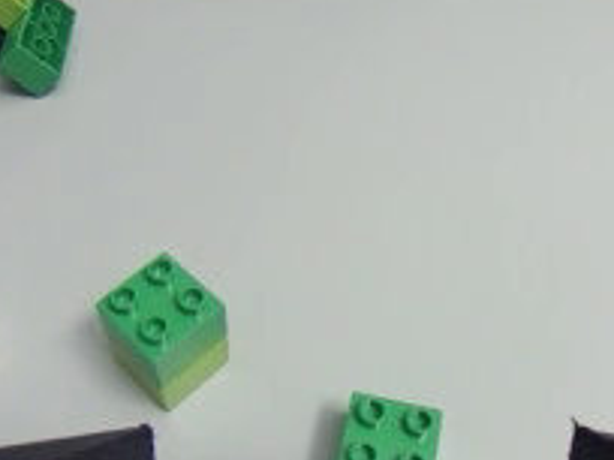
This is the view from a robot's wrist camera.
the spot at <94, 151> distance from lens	31.6 cm
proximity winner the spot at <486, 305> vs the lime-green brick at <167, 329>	the lime-green brick at <167, 329>
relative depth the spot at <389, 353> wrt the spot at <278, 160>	-6.1 cm
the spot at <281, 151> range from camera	32.1 cm
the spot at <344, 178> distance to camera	31.3 cm
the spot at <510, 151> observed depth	33.3 cm
